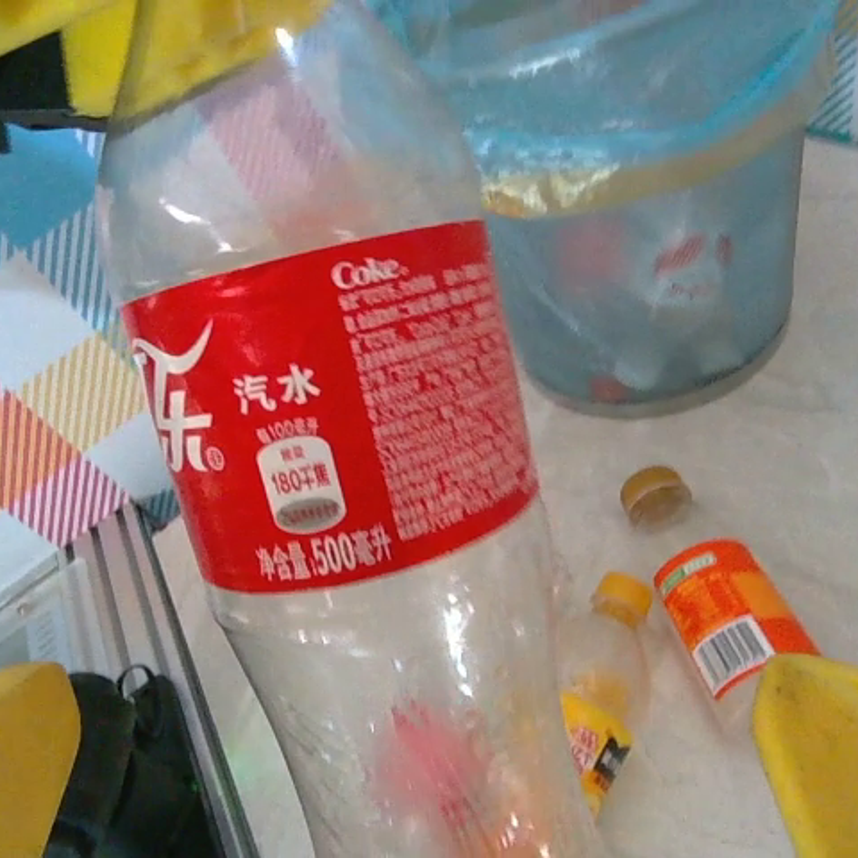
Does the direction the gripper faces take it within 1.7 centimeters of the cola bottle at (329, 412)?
Nope.
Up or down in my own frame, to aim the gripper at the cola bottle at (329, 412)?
Up.
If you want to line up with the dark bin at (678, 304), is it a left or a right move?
Right.
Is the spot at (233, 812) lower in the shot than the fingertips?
Yep.
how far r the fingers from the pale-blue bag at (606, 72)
29.3 centimeters.
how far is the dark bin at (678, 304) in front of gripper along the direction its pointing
34.7 centimeters.
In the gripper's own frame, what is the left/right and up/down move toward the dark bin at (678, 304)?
16.4 centimeters right and 4.6 centimeters down.
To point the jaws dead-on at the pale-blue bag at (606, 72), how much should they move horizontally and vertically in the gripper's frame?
8.5 centimeters right and 7.9 centimeters up.
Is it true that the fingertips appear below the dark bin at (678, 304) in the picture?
Yep.
